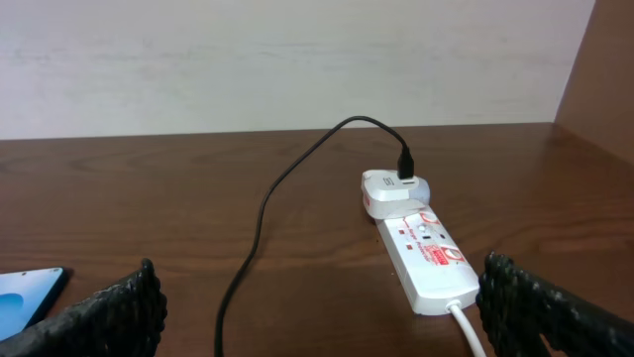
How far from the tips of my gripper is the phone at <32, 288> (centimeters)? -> 32.5 centimeters
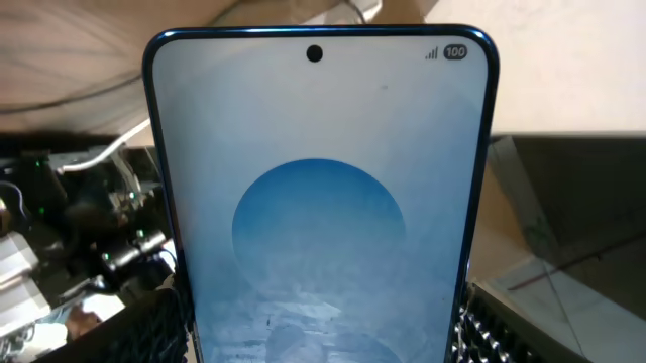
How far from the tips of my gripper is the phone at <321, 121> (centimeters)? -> 5.2 centimeters
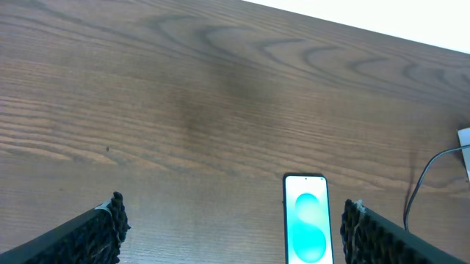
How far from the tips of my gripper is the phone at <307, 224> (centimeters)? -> 31.7 centimeters
